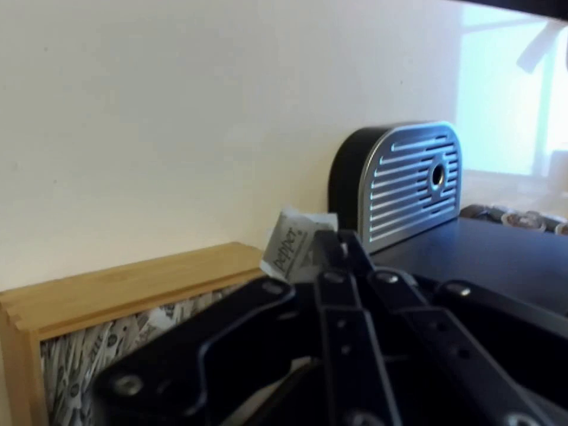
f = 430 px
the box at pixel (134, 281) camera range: 265 mm
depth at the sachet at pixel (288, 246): 173 mm
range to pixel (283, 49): 355 mm
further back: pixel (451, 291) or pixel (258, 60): pixel (258, 60)
